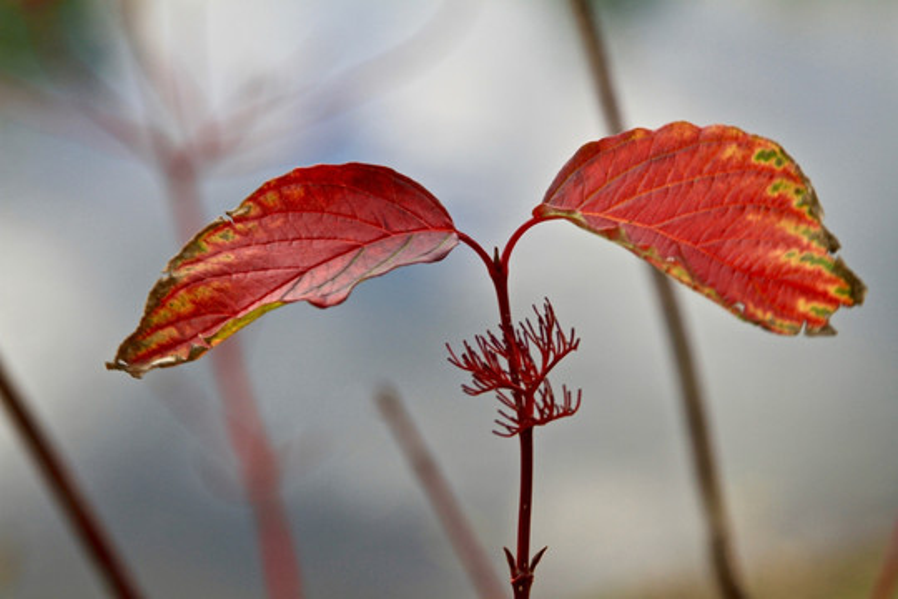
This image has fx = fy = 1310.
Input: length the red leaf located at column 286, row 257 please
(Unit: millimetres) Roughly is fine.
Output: 68 mm
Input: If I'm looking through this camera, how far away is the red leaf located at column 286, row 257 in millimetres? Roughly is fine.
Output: 245 mm
